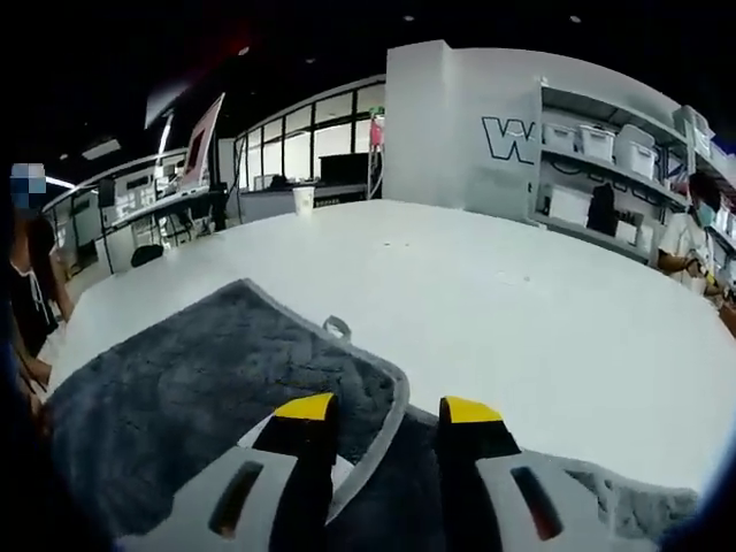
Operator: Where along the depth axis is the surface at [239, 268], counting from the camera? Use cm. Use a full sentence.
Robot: The surface at [239, 268] has a depth from the camera of 30.9cm.
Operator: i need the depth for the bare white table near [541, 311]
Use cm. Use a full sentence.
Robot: The estimated depth of the bare white table near [541, 311] from the camera is 22.2cm.
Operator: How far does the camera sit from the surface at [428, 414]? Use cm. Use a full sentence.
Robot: Measured from the camera, the surface at [428, 414] is 11.9cm away.
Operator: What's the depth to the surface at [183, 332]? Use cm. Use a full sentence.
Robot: Along the camera's viewing axis, the surface at [183, 332] is 15.5cm out.
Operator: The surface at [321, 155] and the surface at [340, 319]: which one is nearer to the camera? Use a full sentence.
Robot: Depth-wise, of the surface at [321, 155] and the surface at [340, 319], the nearer is the surface at [340, 319].
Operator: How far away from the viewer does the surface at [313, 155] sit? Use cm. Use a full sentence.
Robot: In this image, the depth of the surface at [313, 155] is roughly 392.1cm.
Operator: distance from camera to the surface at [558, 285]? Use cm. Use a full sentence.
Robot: From the viewpoint of this photo, the surface at [558, 285] is 28.2cm away.
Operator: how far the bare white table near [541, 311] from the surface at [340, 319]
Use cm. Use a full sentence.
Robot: The estimated distance from the surface at [340, 319] to the bare white table near [541, 311] is 20.8cm.
